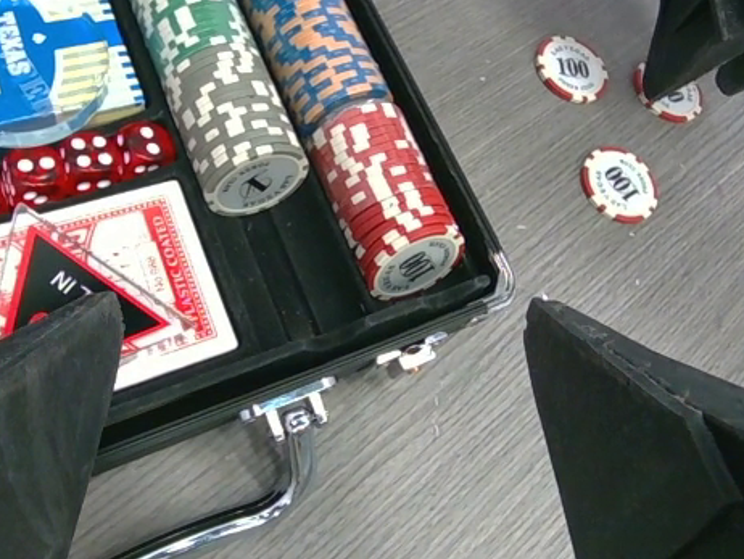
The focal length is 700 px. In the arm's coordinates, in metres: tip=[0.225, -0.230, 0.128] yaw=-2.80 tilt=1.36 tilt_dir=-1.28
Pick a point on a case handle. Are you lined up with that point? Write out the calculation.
Case handle: pixel (292, 413)
Spot straight below the gripper: (263, 402)
Offset right in the picture ~ 0.010 m
Offset up in the picture ~ -0.001 m
Picture right, in the arm's axes = (cos(yaw), sin(yaw)) = (cos(-2.80), sin(-2.80)) = (-0.942, -0.335)
Picture up, in the arm's axes = (-sin(yaw), cos(yaw)) = (0.335, -0.942)
Move = offset right * picture right + offset up * picture up = 0.010 * (-0.942, -0.335) + (-0.001) * (0.335, -0.942) = (-0.010, -0.002) m
New position = tip + move = (0.225, -0.230) + (-0.010, -0.002) = (0.215, -0.232) m
Distance to move = sqrt((-0.010)**2 + (-0.002)**2) = 0.010 m
Lined up (within 0.02 m)? 0.010 < 0.02, so yes
